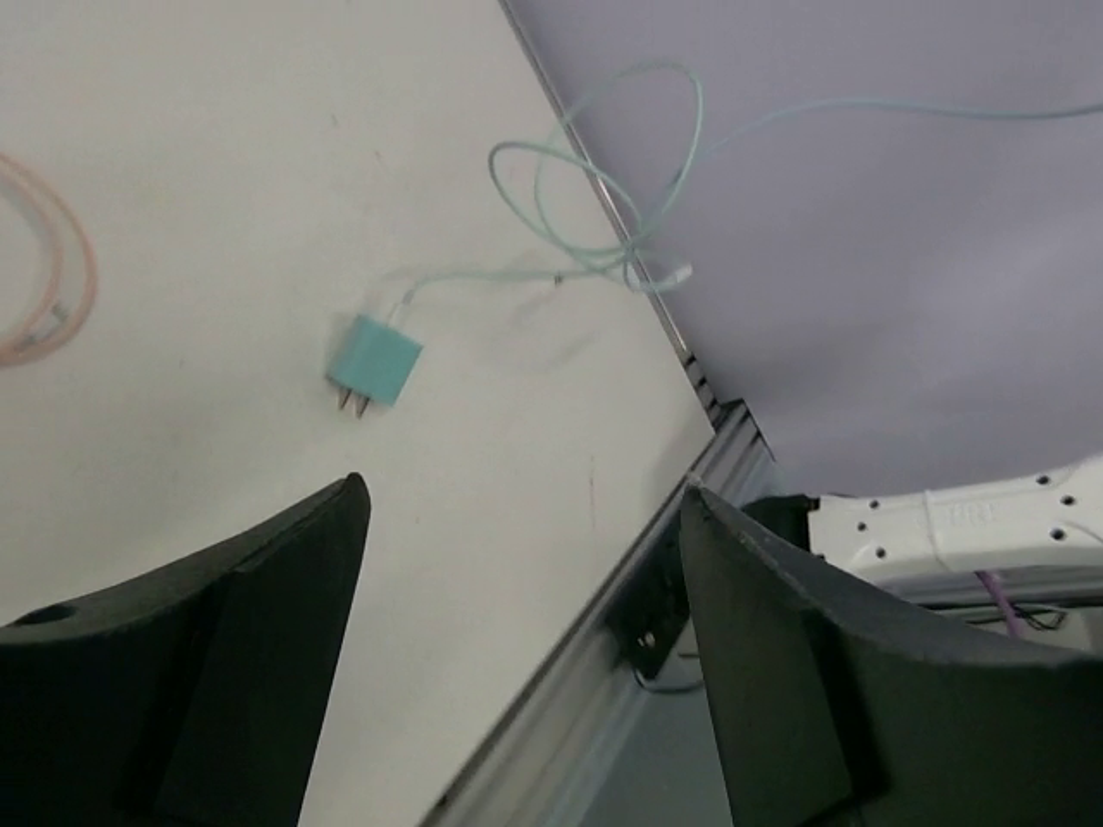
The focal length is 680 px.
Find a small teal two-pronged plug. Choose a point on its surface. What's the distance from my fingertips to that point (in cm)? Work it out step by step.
Where the fingertips would meet: at (522, 498), depth ≈ 14.9 cm
Small teal two-pronged plug: at (374, 362), depth ≈ 42.1 cm
Ahead = object depth − fingertip depth = 42.1 − 14.9 = 27.2 cm
Right of the fingertips ≈ -10.3 cm
Down from the fingertips ≈ -5.2 cm
Total distance = √(ahead² + right² + down²) = √(27.2² + (-10.3)² + (-5.2)²) = 29.5 cm
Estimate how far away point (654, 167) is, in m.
0.755
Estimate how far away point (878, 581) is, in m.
0.466
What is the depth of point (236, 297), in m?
0.384
